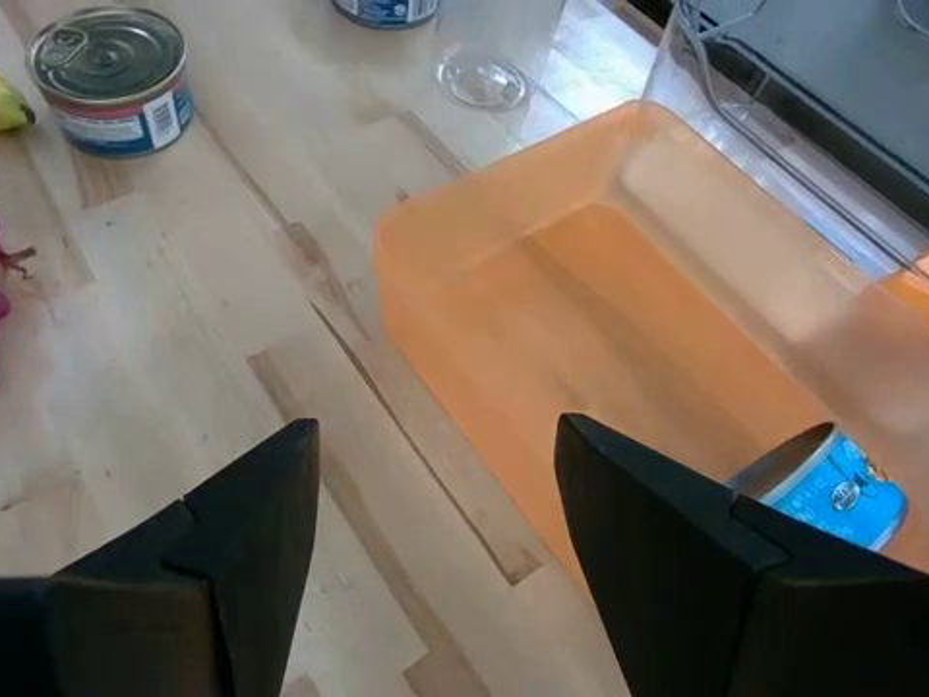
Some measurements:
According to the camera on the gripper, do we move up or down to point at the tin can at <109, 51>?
Up.

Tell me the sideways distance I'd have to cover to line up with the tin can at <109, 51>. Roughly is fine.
Left 170 mm.

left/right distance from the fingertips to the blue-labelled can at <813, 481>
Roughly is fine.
Right 132 mm.

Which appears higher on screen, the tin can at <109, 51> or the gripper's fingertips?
The tin can at <109, 51>.

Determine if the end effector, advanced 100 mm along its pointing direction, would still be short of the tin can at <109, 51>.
Yes.

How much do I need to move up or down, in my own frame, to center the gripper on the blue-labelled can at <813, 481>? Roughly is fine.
Down 62 mm.

